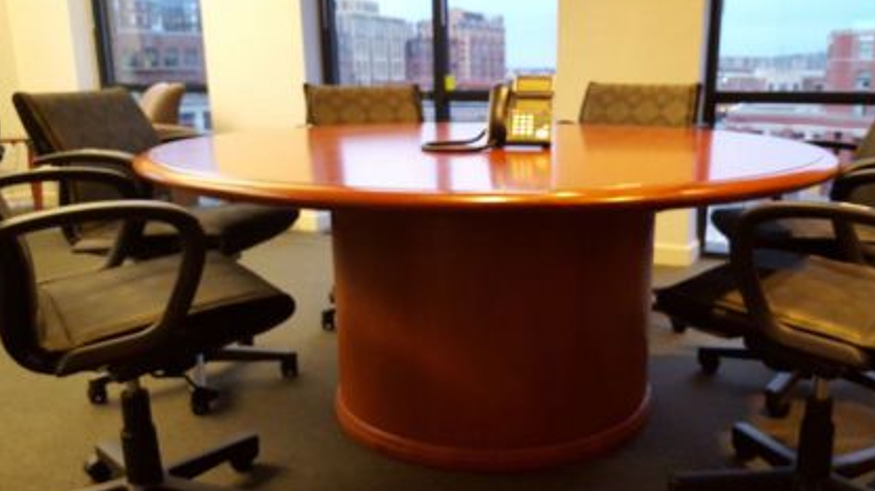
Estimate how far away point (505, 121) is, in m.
1.970
